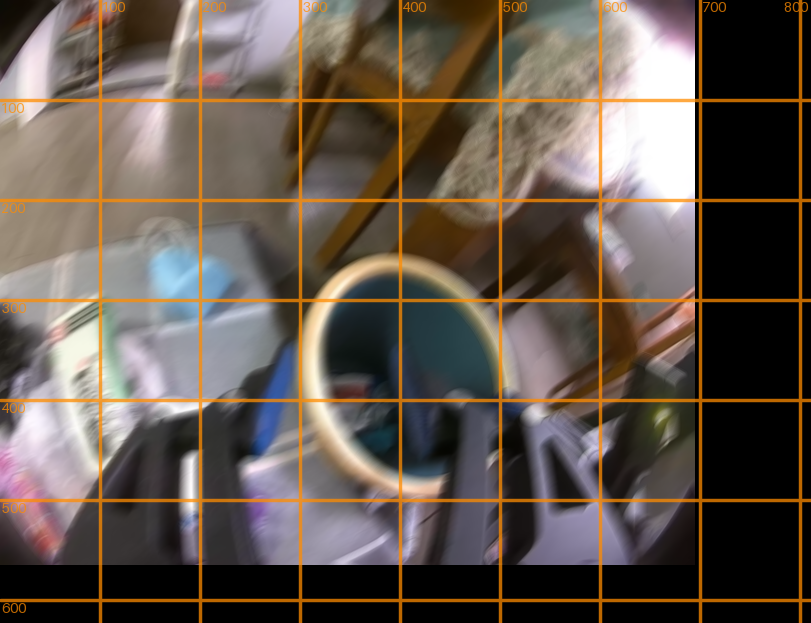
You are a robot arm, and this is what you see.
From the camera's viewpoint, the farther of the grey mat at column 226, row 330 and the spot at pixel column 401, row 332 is the spot at pixel column 401, row 332.
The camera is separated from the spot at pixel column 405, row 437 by 35.4 cm.
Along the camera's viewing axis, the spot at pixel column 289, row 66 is 65.1 cm out.
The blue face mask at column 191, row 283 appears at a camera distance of 19.2 cm.
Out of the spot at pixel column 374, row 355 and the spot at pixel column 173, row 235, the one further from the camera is the spot at pixel column 374, row 355.
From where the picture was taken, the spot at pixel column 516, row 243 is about 119.2 cm away.
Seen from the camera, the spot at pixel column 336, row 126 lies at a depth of 116.0 cm.
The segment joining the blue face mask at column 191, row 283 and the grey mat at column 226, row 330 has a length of 5.3 cm.
